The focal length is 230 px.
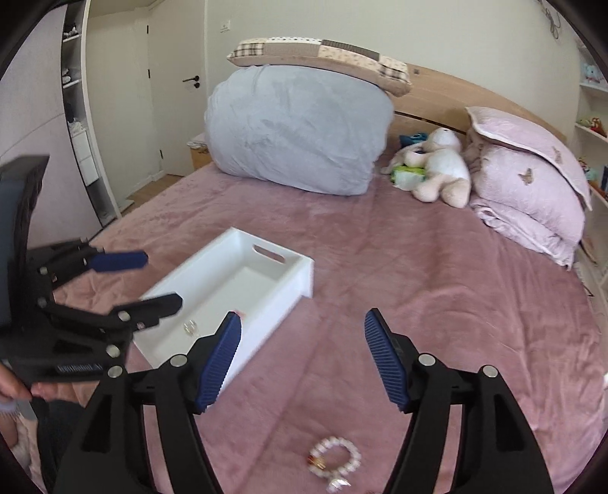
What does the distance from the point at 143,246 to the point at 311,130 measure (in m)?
0.534

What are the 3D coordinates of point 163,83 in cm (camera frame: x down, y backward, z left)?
(-160.3, -146.1, 132.1)

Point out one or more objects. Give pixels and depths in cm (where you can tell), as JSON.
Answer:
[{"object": "tray", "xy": [309, 277], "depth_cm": 40.9}, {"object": "pearl bracelet", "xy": [334, 456]}]

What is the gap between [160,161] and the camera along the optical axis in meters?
2.118

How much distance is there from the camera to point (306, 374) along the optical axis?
320mm

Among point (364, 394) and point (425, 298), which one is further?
point (425, 298)

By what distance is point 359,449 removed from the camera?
220 millimetres

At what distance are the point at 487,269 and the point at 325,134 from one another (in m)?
0.543

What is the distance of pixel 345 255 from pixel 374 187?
0.396m

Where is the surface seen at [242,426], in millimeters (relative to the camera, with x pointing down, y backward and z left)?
(244, -254, 86)

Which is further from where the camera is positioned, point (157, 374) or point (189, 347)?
point (189, 347)

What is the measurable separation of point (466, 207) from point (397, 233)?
1.157 feet

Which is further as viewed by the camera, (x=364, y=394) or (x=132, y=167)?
(x=132, y=167)

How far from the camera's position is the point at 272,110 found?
0.562m

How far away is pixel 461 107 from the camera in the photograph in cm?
82.0

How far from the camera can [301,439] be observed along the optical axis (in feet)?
0.787

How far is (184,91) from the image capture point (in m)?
1.464

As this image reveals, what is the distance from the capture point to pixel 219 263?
1.437ft
